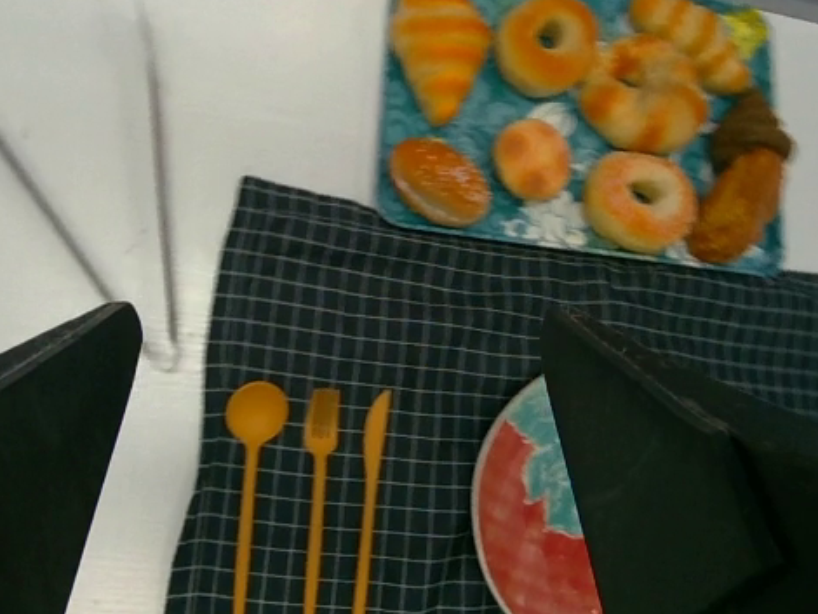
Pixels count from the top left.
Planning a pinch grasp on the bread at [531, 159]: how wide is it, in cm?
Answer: 6.6 cm
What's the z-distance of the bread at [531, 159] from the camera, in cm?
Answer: 53.4 cm
